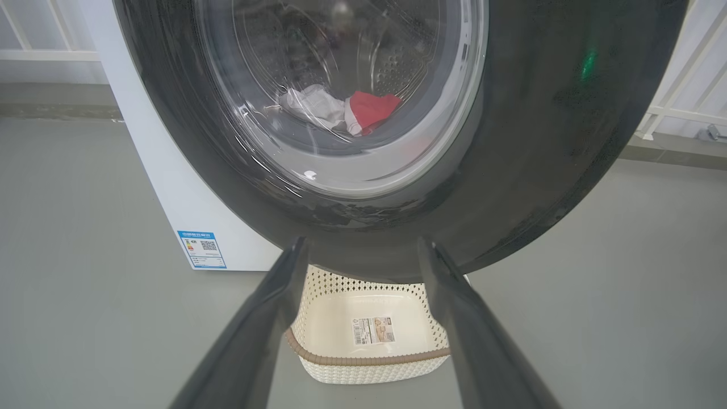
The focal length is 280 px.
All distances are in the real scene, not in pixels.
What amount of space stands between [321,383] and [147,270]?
1.503 ft

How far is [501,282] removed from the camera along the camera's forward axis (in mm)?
738

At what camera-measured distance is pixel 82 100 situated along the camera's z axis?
99.4 cm

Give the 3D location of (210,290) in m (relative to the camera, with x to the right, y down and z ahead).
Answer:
(-0.332, 0.156, 0.598)

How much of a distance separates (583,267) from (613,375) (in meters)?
0.340

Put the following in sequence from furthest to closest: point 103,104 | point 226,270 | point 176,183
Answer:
point 103,104
point 226,270
point 176,183

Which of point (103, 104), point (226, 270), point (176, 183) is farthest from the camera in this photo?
point (103, 104)

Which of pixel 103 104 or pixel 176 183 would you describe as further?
pixel 103 104

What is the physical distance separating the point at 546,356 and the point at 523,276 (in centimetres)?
22.6

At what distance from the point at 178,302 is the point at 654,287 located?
128.8 centimetres

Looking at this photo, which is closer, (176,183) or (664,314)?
(176,183)

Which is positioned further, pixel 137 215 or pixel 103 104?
pixel 103 104

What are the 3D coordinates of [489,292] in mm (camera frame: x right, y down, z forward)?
(318, 187, 705)

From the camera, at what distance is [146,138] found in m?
0.401

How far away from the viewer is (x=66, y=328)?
0.489 meters

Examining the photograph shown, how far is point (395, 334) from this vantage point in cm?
57.8

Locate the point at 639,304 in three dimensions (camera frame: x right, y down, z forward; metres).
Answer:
(0.769, 0.240, 0.744)

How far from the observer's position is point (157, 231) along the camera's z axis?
2.268 ft

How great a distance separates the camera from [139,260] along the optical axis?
623mm

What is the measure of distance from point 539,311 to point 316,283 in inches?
21.89

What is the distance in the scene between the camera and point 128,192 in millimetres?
779

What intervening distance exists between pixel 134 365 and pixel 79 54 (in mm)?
1180

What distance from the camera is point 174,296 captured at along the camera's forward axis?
1.884 feet
